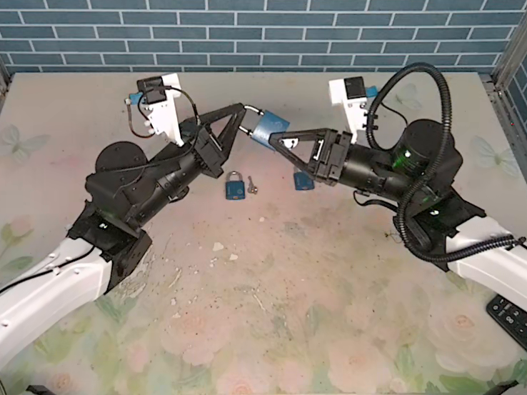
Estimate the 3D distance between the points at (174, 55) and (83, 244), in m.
0.700
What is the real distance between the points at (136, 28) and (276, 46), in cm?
31.8
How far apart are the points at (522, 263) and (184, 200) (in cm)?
39.4
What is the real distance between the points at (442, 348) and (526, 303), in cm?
37.7
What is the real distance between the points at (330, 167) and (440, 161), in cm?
13.2
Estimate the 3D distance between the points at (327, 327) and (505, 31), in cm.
77.7
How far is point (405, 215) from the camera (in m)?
0.619
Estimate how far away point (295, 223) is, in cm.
99.4
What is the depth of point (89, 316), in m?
0.881
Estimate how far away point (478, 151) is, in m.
1.111
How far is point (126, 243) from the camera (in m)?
0.611
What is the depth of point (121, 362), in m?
0.838
